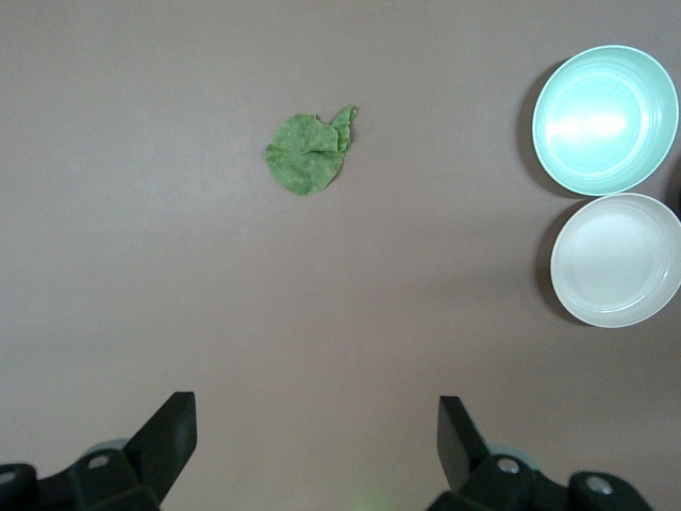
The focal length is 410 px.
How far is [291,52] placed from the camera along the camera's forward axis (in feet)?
1.883

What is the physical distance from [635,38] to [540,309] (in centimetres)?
40.1

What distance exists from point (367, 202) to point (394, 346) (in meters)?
0.226

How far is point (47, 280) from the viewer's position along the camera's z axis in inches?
24.82

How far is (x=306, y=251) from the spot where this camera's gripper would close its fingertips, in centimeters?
46.4

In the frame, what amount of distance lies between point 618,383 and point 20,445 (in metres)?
0.976

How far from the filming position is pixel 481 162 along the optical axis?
59.5 cm

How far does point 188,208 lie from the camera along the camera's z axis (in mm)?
611

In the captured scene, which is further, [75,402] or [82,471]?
[75,402]

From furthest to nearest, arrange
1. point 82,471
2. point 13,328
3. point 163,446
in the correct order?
point 13,328, point 163,446, point 82,471

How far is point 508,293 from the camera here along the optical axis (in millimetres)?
626

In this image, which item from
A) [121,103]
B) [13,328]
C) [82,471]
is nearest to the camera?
[82,471]

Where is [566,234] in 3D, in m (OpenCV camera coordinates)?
(0.325, -0.037, 0.598)

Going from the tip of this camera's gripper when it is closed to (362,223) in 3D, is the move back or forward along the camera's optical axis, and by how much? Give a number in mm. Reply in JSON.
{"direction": "forward", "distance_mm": 448}

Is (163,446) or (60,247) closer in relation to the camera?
(163,446)

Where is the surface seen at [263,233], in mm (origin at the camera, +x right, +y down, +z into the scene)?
(-120, -39, 616)

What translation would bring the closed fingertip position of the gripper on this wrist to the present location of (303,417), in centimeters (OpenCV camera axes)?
(-5.4, 19.2, 49.9)

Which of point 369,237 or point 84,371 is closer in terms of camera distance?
point 369,237

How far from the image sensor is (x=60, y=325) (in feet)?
2.108

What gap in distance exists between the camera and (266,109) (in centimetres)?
58.7

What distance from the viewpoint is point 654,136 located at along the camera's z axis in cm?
57.2

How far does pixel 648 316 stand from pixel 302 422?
21.70 inches

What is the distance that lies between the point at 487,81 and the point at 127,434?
782 mm

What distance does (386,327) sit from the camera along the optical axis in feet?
2.091

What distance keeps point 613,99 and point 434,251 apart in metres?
0.325

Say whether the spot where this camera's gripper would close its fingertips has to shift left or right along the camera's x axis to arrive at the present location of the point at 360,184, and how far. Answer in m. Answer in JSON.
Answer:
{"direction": "right", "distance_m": 0.034}

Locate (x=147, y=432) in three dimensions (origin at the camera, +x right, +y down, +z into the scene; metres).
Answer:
(-0.059, 0.052, 0.123)
